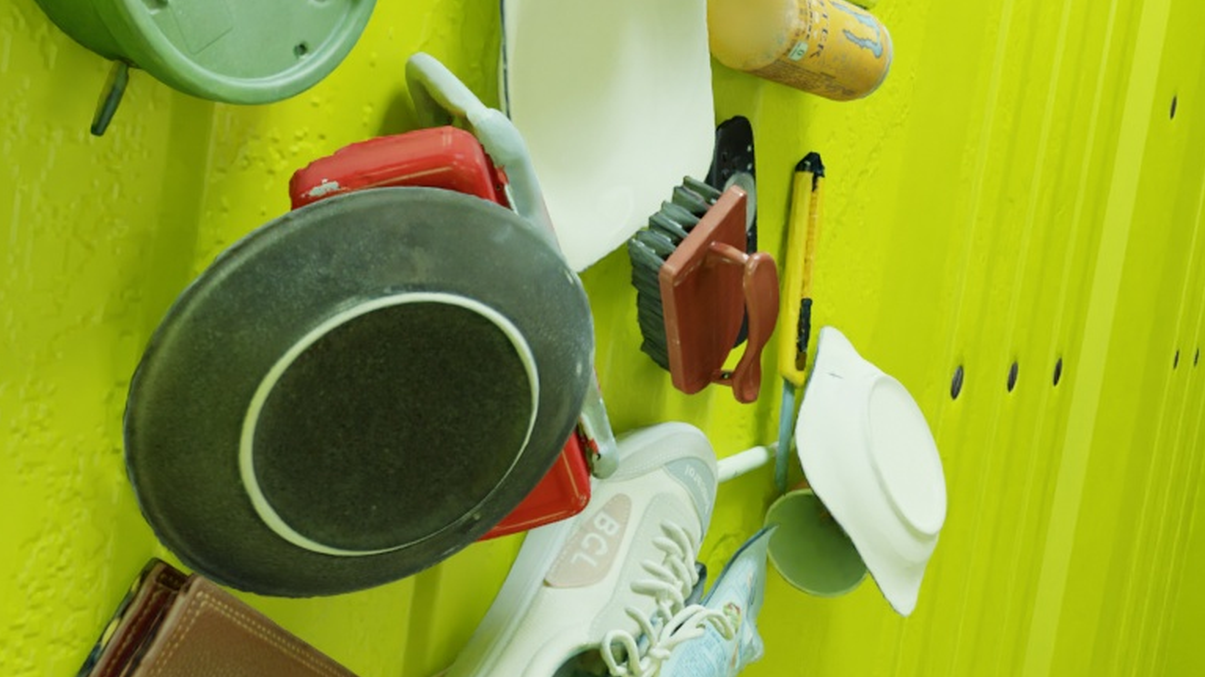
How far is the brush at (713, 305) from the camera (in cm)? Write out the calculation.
Edges: (705, 185), (736, 399)
Actual size parallel to the image plane ≈ 11.1 cm
Size in the image = √((736 - 705)² + (399 - 185)²) = 216 px
Focal length ≈ 1440 px
Distance = focal length · actual size / size in the image = 1440 · 11.1 / 216 = 74.0 cm
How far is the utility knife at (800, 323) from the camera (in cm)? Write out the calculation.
Edges: (809, 152), (783, 492)
Actual size parallel to the image plane ≈ 21.7 cm
Size in the image = √((809 - 783)² + (492 - 152)²) = 341 px
Distance = focal length · actual size / size in the image = 1440 · 21.7 / 341 = 91.6 cm
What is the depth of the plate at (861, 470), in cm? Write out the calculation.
Edges: (824, 327), (904, 616)
Actual size parallel to the image plane ≈ 19.7 cm
Size in the image = √((904 - 824)² + (616 - 327)²) = 300 px
Distance = focal length · actual size / size in the image = 1440 · 19.7 / 300 = 94.6 cm
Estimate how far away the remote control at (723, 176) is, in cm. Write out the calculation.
Edges: (742, 115), (748, 251)
Actual size parallel to the image plane ≈ 7.8 cm
Size in the image = √((748 - 742)² + (251 - 115)²) = 136 px
Distance = focal length · actual size / size in the image = 1440 · 7.8 / 136 = 82.6 cm
